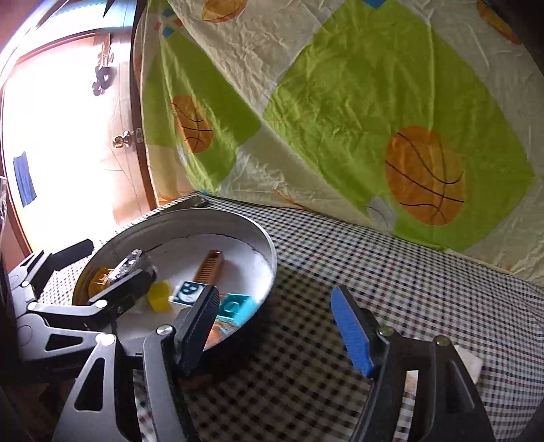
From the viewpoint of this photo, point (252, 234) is 285 millimetres away.
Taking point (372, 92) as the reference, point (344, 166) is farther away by 98 millimetres.
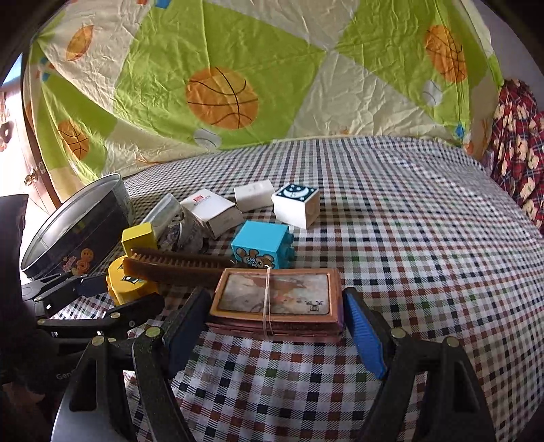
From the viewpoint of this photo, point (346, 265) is 165 millimetres away.
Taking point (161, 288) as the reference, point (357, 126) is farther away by 226 millimetres.
